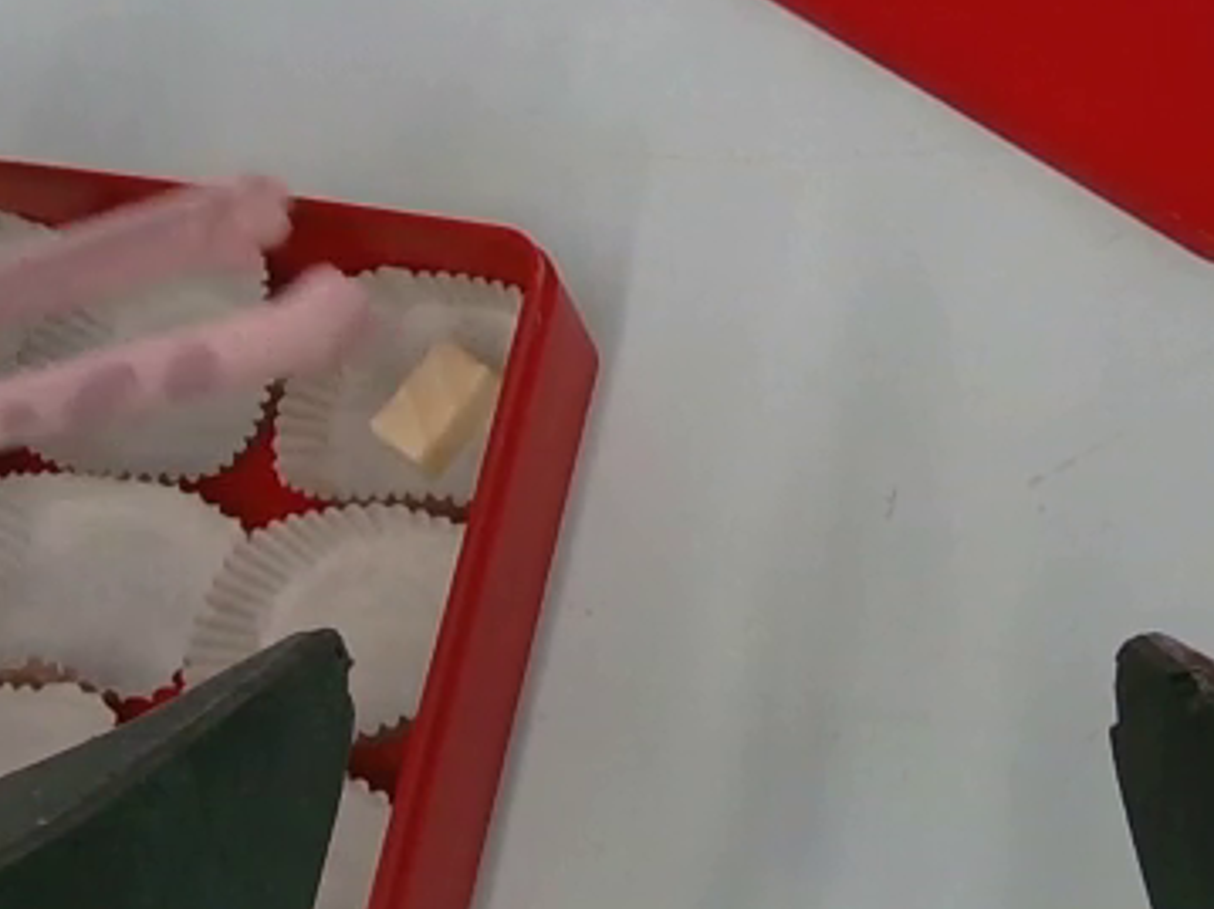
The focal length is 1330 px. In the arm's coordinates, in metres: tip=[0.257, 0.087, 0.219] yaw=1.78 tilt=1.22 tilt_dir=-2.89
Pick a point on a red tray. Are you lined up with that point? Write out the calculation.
Red tray: at (525, 501)
Where the gripper would land if lowered vertically: (828, 829)
Gap right in the image ~ -0.073 m
Gap up in the image ~ 0.079 m
Image right, in the arm's axes = (cos(yaw), sin(yaw)) = (cos(1.78), sin(1.78)) = (-0.208, 0.978)
Image up, in the arm's axes = (-sin(yaw), cos(yaw)) = (-0.978, -0.208)
Move = gap right * image right + gap up * image up = -0.073 * (-0.208, 0.978) + 0.079 * (-0.978, -0.208) = (-0.062, -0.088) m
Target = tip + move = (0.257, 0.087) + (-0.062, -0.088) = (0.195, -0.001) m
Distance to move = sqrt((-0.062)**2 + (-0.088)**2) = 0.108 m
Lined up (within 0.02 m)? 0.108 >= 0.02, so no
